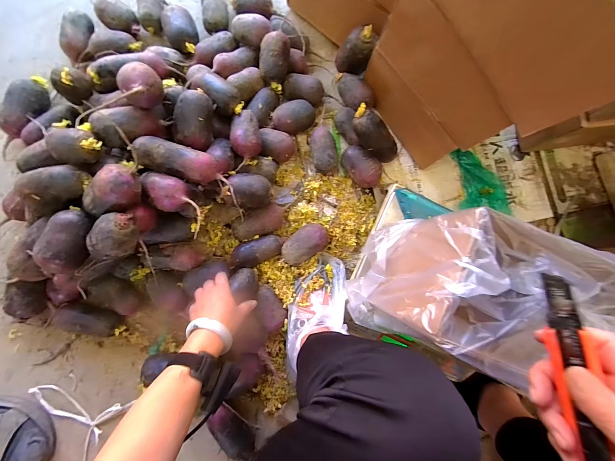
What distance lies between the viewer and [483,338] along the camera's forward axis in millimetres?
276

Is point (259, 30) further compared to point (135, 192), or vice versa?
point (259, 30)

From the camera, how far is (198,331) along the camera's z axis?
1.359 ft

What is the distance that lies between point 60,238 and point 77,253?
0.034m

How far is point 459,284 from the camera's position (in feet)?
0.934

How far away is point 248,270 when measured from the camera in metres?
0.554

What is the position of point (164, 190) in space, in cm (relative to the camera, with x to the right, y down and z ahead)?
(-23.8, -6.6, 46.6)

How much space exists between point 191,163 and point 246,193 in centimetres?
11.1

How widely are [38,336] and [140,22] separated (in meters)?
0.703

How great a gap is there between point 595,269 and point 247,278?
19.21 inches

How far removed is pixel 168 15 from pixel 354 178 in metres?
0.521

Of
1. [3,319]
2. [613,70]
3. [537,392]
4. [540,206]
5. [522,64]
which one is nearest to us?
[537,392]

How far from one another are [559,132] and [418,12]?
43.8 cm

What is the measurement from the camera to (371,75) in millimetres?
612

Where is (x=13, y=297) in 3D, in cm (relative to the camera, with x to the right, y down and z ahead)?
(-55.1, 12.5, 52.5)

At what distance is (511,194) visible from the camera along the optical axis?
68.1 cm

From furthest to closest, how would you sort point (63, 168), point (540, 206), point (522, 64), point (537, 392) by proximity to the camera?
point (540, 206) → point (63, 168) → point (522, 64) → point (537, 392)

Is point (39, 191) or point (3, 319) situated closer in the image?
point (39, 191)

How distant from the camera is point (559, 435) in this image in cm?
20.5

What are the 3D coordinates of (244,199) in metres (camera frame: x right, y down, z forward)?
(-0.123, -0.061, 0.547)

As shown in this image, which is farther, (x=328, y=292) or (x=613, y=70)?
(x=328, y=292)

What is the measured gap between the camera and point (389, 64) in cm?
53.2

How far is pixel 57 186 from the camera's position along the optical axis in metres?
0.446
